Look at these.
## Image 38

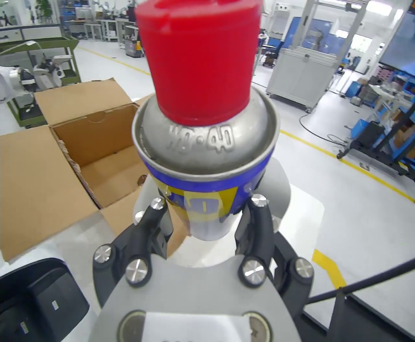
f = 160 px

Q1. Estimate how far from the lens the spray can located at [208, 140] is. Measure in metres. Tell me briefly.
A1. I'd say 0.06 m.

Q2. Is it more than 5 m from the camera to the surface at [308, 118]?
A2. no

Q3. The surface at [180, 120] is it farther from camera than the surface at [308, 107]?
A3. no

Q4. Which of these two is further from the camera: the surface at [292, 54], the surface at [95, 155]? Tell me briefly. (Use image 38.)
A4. I think the surface at [292, 54].

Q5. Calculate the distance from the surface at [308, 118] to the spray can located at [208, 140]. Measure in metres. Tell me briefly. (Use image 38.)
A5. About 3.32 m apart.

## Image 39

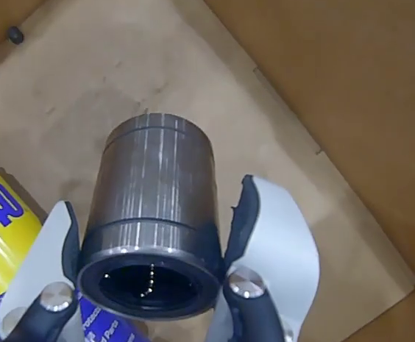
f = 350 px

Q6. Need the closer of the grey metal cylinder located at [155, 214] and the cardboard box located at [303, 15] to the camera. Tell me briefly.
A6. It looks like the grey metal cylinder is nearer.

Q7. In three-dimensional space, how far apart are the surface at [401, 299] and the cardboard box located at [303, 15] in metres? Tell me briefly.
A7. That's roughly 0.19 m.

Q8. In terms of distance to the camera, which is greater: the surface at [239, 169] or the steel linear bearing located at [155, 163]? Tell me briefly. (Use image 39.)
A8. The surface at [239, 169] is more distant.

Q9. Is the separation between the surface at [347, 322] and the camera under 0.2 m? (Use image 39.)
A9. no

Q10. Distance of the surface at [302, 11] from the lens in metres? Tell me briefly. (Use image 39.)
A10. The surface at [302, 11] sits about 0.16 m away.

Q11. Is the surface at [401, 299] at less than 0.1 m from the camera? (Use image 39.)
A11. no

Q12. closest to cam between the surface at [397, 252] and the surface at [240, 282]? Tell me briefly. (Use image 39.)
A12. The surface at [240, 282] is nearer.

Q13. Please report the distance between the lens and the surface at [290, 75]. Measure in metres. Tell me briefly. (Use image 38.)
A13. About 2.80 m.

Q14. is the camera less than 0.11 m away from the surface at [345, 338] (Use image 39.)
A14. no

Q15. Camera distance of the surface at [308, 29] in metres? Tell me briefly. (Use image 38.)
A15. The camera is 2.57 m from the surface at [308, 29].

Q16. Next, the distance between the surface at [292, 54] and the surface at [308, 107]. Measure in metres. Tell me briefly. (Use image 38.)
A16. The distance is about 1.02 m.

